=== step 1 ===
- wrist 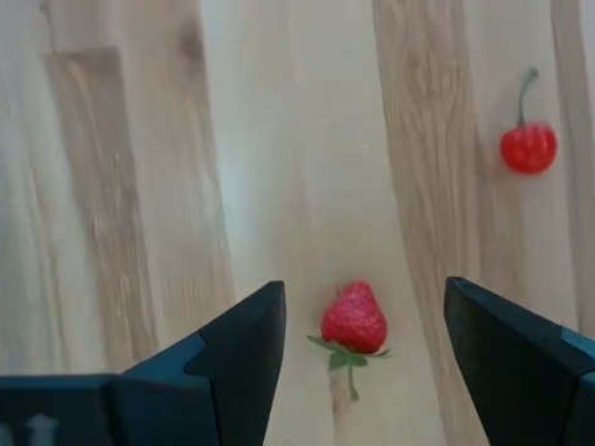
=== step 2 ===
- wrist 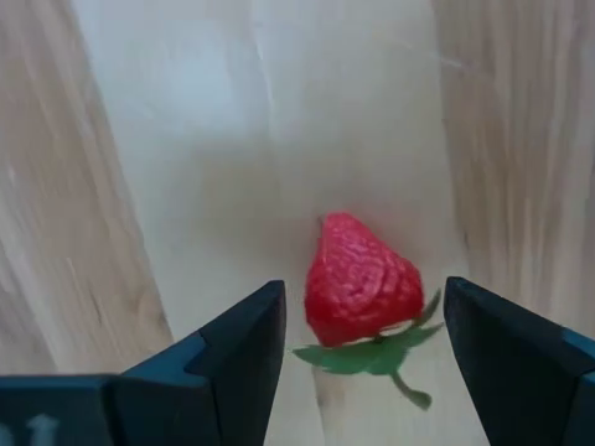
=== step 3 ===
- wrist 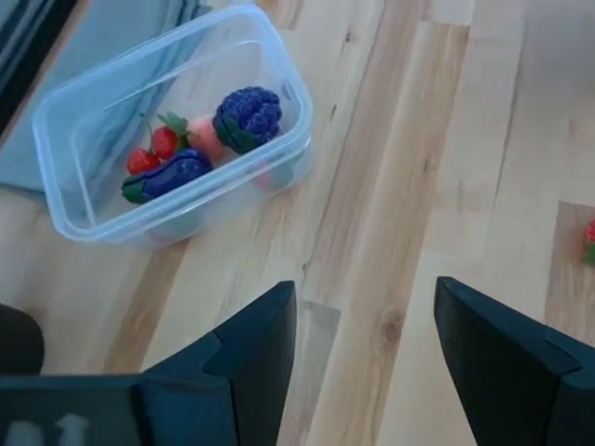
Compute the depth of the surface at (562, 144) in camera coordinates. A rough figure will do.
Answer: It's roughly 29 cm from the lens.
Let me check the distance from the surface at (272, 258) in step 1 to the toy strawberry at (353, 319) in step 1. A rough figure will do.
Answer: Looks like 5 cm.
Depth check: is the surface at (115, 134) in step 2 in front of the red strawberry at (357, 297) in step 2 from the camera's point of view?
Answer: No
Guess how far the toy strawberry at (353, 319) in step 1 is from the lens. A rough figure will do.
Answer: About 19 cm.
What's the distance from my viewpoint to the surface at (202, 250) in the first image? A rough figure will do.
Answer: 21 cm or so.
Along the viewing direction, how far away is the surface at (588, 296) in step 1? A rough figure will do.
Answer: Approximately 20 cm.
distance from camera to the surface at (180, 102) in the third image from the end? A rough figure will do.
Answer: Around 21 cm.
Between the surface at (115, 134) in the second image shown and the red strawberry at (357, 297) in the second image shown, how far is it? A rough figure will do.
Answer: I'd say 8 cm.
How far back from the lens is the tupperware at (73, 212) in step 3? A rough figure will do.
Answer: It's about 26 cm away.
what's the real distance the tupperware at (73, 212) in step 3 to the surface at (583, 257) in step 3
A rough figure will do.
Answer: Around 34 cm.
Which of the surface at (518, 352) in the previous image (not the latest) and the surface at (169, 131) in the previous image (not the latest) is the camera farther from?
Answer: The more distant is the surface at (169, 131) in the previous image (not the latest).
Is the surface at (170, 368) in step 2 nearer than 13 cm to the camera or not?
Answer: Yes
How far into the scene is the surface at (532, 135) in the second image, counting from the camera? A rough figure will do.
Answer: Approximately 10 cm.
